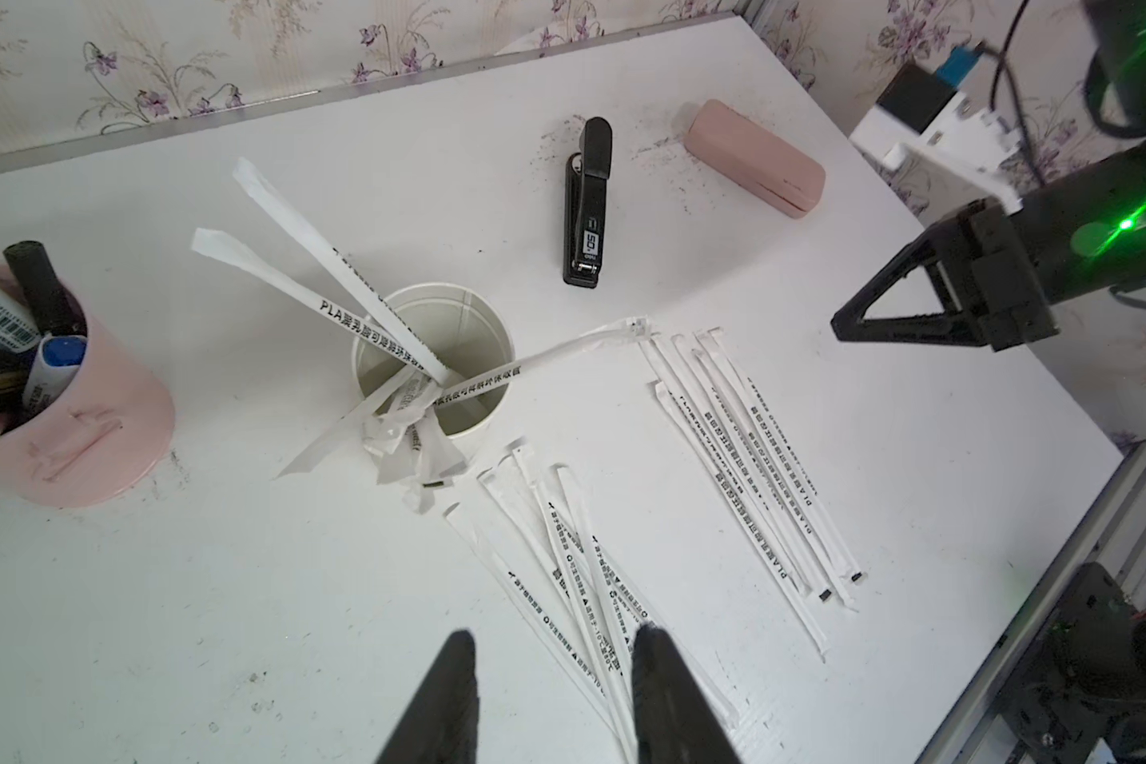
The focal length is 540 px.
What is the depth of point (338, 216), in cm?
46.5
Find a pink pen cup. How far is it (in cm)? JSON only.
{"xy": [86, 427], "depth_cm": 27.5}
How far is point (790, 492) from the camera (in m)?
0.468
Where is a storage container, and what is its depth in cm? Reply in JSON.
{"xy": [467, 328], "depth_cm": 35.7}
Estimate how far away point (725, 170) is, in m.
0.615
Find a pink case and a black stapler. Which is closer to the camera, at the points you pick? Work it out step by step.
Pink case: pixel (754, 164), depth ≈ 59.9 cm
Black stapler: pixel (587, 203), depth ≈ 48.8 cm
Depths: 48.8 < 59.9
Closer to the camera: black stapler
